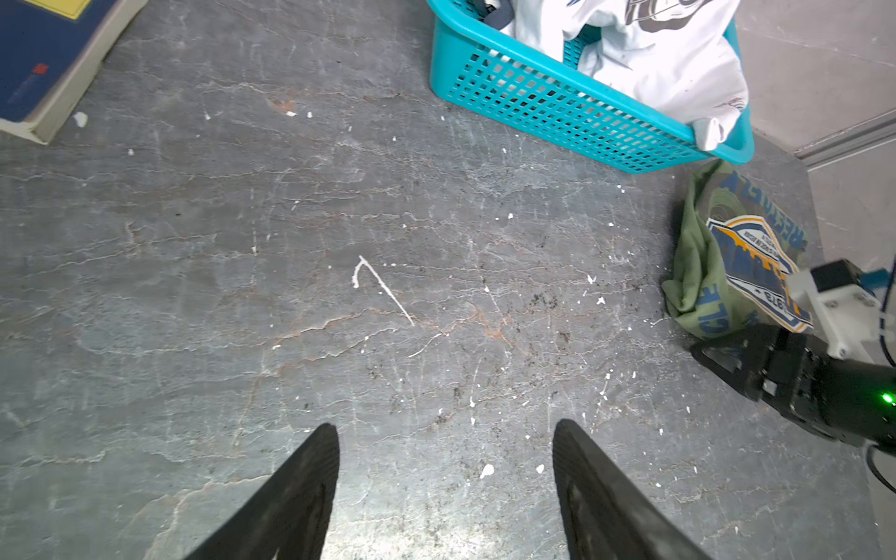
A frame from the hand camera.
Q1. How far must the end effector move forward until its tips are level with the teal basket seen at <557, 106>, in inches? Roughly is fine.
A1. 10 inches

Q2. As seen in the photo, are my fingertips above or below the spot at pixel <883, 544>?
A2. above

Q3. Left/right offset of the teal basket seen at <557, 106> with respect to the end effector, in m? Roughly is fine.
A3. right: 0.10 meters

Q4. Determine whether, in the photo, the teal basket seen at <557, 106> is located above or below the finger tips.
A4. above

